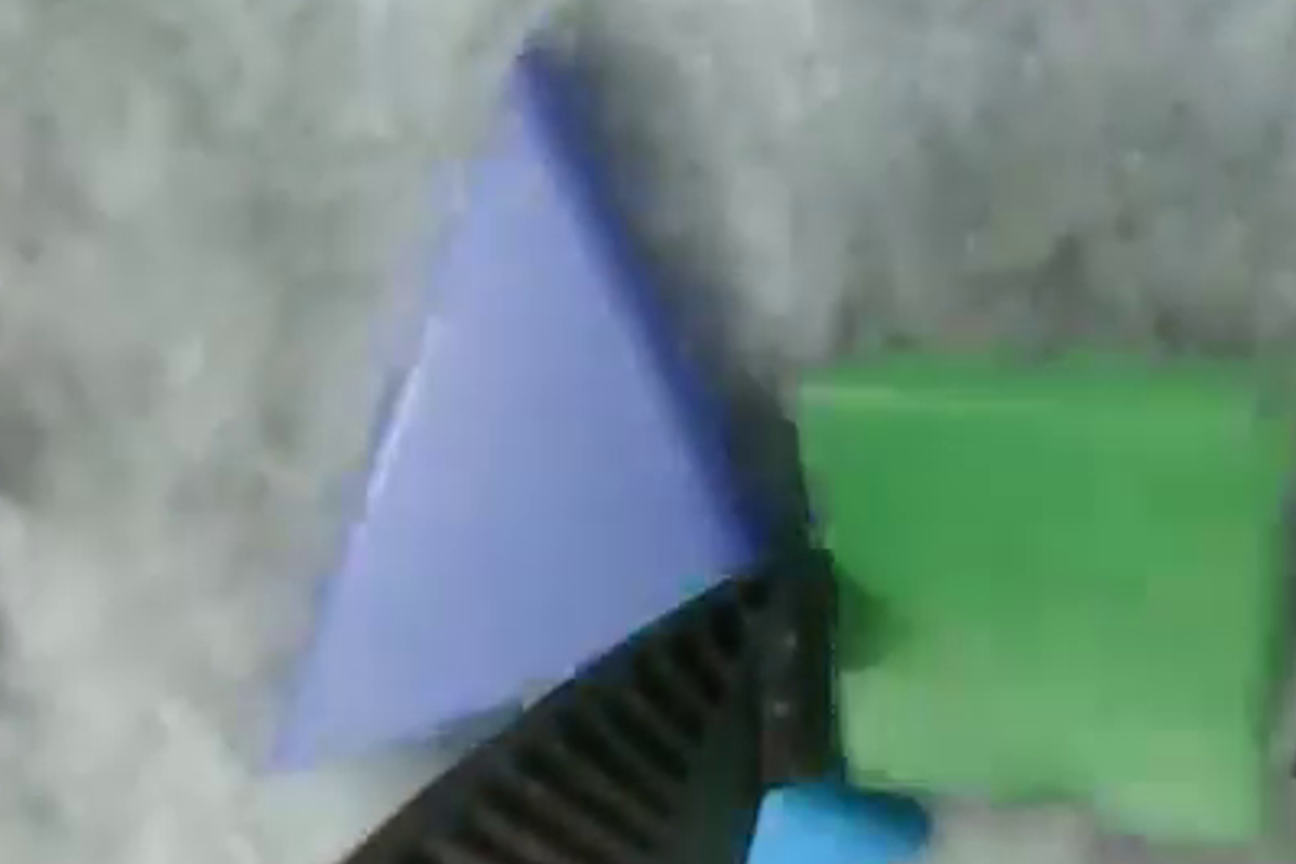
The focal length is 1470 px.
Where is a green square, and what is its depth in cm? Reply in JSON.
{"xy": [1057, 531], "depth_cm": 11.2}
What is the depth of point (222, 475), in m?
0.12
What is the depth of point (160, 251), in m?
0.11
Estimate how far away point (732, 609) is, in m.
0.11
